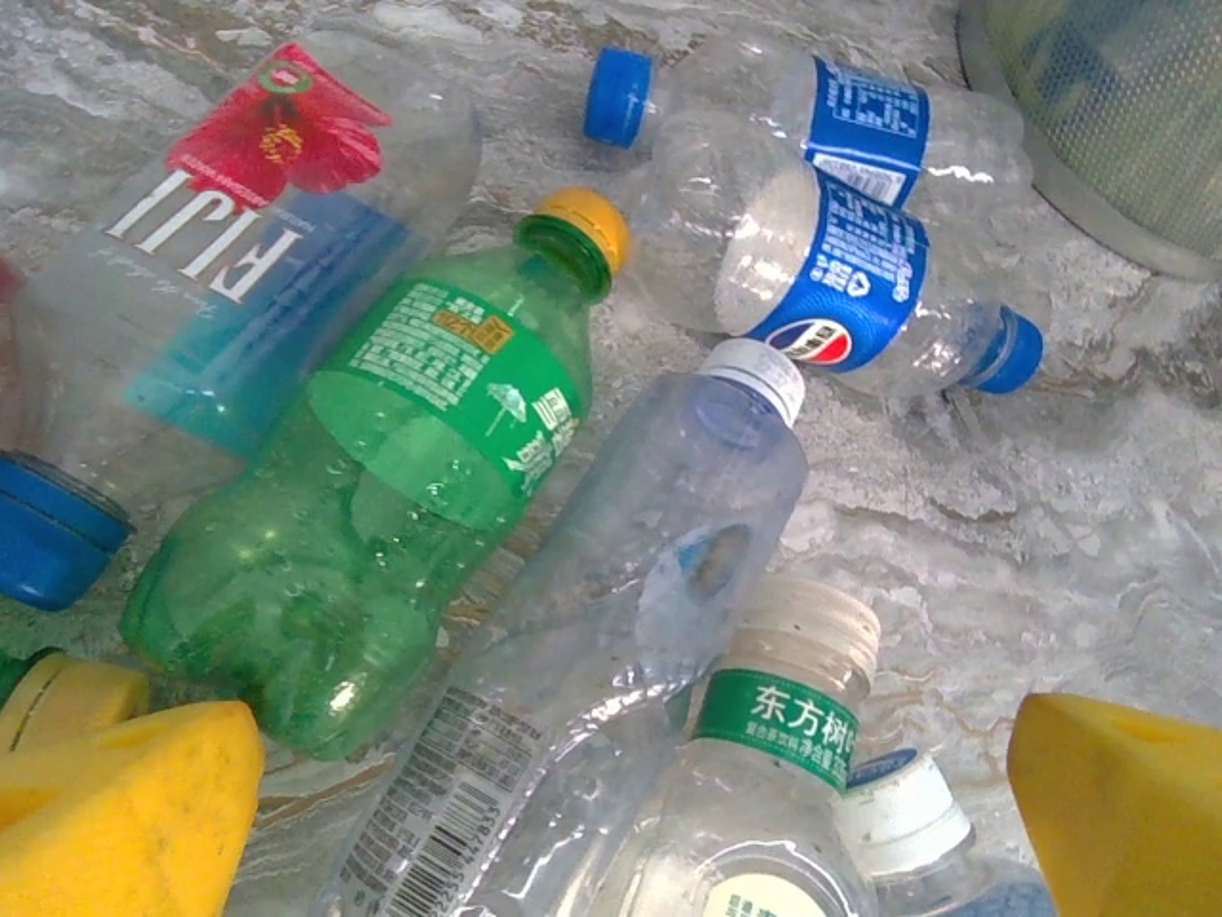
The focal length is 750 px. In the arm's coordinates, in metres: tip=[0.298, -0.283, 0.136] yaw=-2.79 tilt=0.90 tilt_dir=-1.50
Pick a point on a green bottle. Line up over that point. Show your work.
Green bottle: pixel (363, 516)
Where the gripper would land: (524, 756)
Gap right in the picture ≈ -0.037 m
Gap up in the picture ≈ 0.044 m
Picture right, in the arm's axes = (cos(yaw), sin(yaw)) = (cos(-2.79), sin(-2.79)) = (-0.939, -0.344)
Picture up, in the arm's axes = (-sin(yaw), cos(yaw)) = (0.344, -0.939)
Move = gap right × picture right + gap up × picture up = -0.037 × (-0.939, -0.344) + 0.044 × (0.344, -0.939) = (0.050, -0.029) m
New position = tip + move = (0.298, -0.283) + (0.050, -0.029) = (0.348, -0.312) m
Distance to move = √(0.050² + (-0.029)²) = 0.058 m
Already lined up (within 0.02 m)? 0.058 ≥ 0.02, so no
